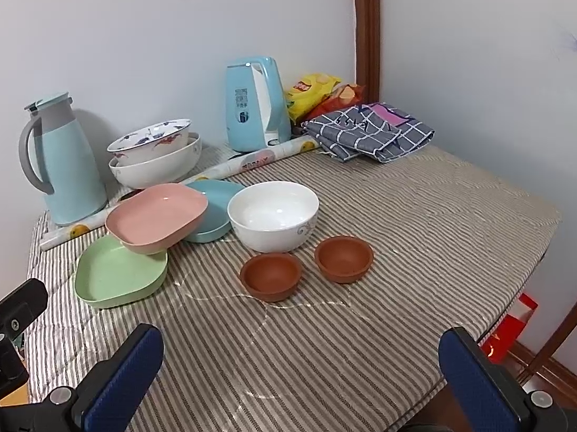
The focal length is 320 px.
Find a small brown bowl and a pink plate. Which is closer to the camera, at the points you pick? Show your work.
Small brown bowl: pixel (342, 257), depth ≈ 40.5 cm
Pink plate: pixel (158, 216), depth ≈ 45.4 cm
Compare the depths: 40.5 < 45.4
Closer to the camera: small brown bowl
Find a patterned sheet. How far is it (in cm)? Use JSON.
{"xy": [267, 399], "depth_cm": 27.3}
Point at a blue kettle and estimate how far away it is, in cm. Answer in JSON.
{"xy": [65, 171], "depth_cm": 45.4}
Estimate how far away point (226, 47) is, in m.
0.655
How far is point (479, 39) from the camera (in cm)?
59.2
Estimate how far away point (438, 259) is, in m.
0.417
